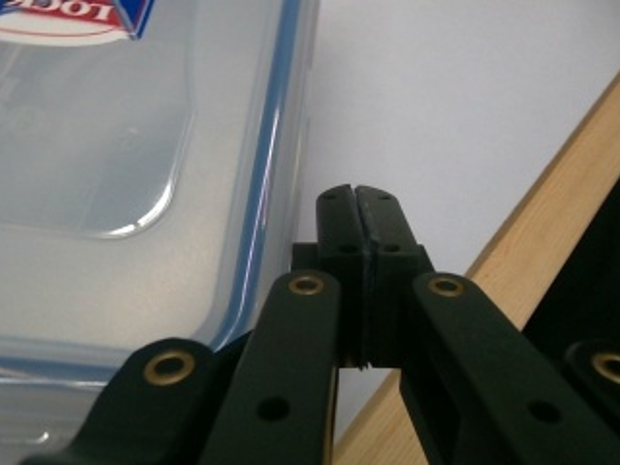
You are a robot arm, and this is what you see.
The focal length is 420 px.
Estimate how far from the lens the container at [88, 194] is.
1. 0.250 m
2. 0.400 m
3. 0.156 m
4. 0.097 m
3

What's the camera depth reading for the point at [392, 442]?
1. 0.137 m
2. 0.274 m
1

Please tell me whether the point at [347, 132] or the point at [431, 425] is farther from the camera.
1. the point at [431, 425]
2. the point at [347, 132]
2

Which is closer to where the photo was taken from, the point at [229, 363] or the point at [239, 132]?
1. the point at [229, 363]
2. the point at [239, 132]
1

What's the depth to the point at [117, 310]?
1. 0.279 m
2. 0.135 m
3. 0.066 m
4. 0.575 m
2

